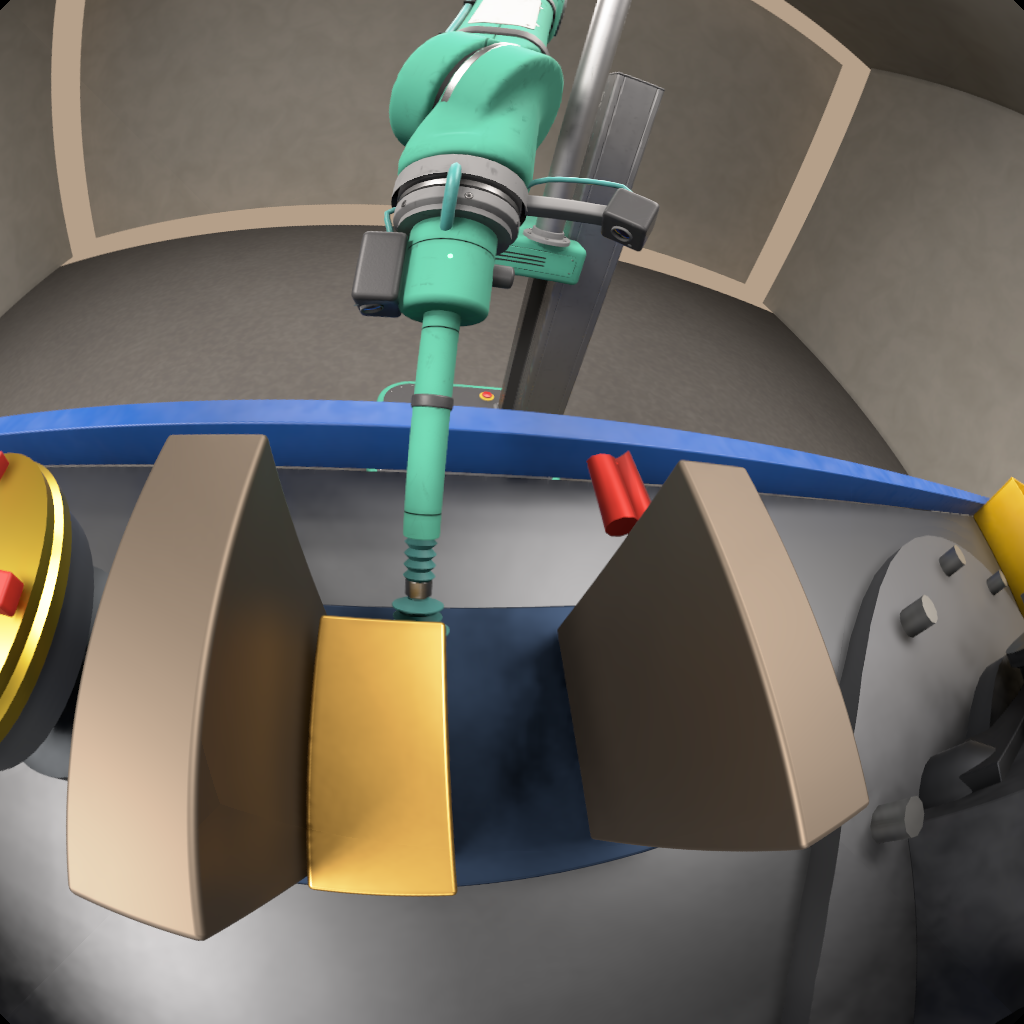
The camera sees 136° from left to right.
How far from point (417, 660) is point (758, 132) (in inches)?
232.94

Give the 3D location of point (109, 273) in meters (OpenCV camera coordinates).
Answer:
(-3.453, -2.046, 2.131)

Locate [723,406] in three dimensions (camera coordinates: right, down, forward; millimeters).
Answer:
(1228, -613, 2254)

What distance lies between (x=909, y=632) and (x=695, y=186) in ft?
17.52

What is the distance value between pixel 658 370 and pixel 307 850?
8.439 feet

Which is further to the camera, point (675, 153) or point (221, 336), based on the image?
point (675, 153)

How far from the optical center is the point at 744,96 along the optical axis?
8.616 ft

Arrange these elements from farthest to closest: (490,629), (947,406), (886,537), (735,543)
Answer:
(947,406)
(886,537)
(490,629)
(735,543)

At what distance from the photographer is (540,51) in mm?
162

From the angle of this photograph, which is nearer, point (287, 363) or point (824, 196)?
point (287, 363)

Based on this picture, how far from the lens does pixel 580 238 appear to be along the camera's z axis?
2.390 feet

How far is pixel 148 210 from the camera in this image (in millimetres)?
2795

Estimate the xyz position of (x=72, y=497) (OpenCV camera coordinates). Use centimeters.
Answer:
(-40.8, -1.3, 25.2)

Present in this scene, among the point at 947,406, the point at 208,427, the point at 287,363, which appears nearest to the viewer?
the point at 208,427

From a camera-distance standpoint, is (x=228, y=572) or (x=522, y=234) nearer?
(x=228, y=572)

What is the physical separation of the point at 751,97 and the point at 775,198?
1373 millimetres

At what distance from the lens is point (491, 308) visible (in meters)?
2.35

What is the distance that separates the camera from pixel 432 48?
12.8 centimetres

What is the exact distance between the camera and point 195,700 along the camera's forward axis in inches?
2.38

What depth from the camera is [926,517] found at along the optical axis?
1.802 ft

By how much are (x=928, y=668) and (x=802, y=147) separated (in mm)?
6101

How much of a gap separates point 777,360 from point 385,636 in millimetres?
3969

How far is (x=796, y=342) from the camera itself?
12.003ft
